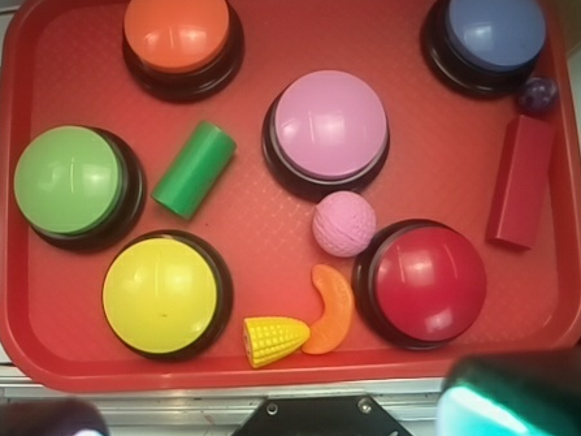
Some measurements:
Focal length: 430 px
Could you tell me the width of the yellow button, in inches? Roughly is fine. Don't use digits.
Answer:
Three inches
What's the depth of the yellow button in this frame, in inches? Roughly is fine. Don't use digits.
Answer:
Ten inches
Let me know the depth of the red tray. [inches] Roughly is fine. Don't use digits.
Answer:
Eleven inches
